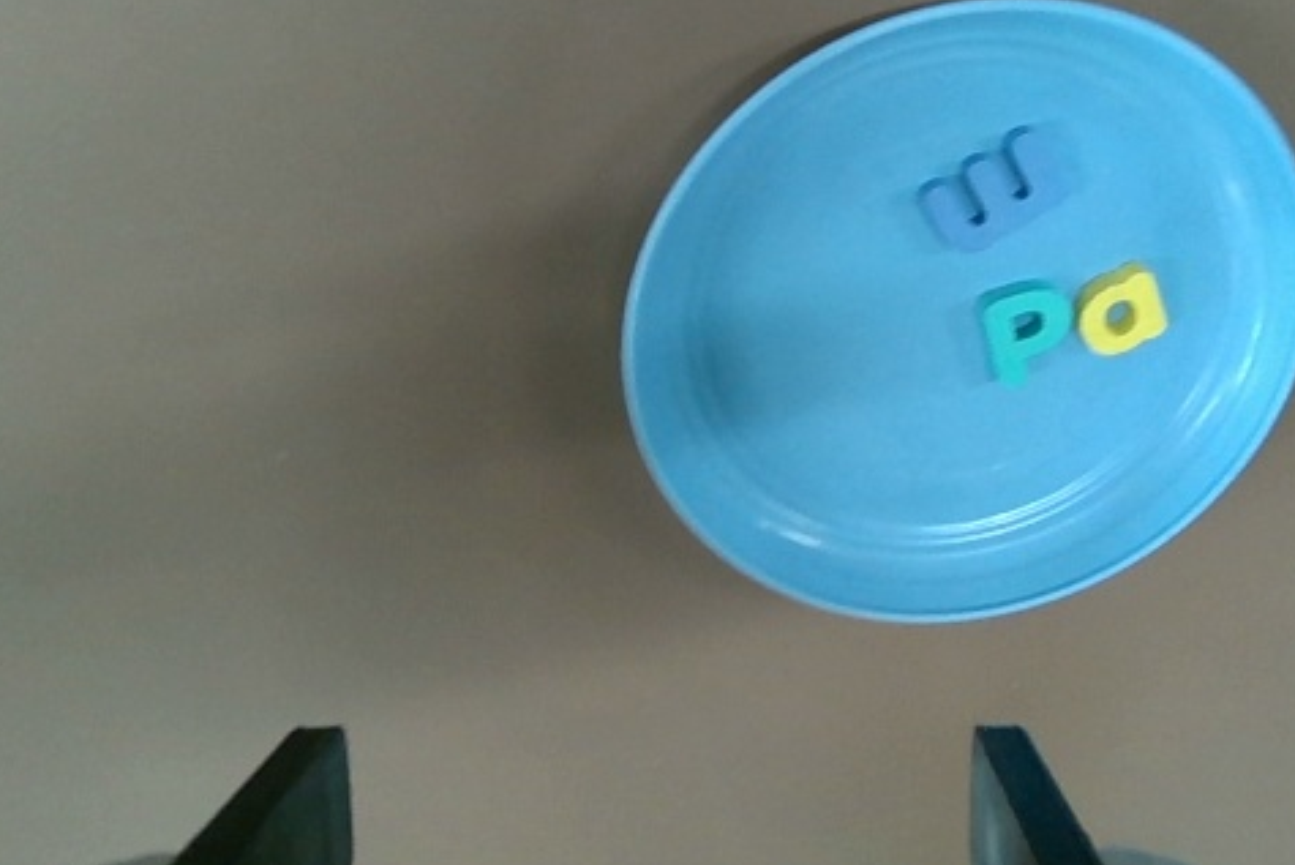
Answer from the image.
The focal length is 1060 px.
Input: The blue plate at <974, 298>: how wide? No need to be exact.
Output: Somewhere near 19 centimeters.
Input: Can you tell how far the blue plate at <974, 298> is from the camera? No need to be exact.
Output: Roughly 31 centimeters.
